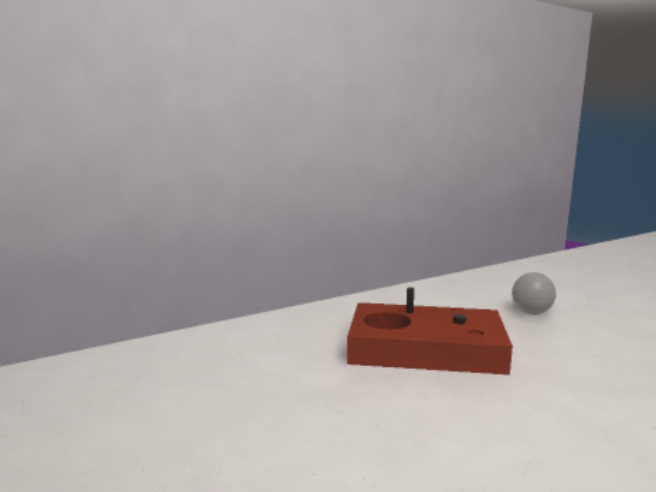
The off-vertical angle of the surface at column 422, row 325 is 90°.
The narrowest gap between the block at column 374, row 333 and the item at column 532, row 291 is 0.078 meters.
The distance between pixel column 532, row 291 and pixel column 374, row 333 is 0.252 meters.
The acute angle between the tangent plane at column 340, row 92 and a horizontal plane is 90°.
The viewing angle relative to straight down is 77°.
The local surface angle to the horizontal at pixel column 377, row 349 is 90°.
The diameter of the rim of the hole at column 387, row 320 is 0.054 meters.
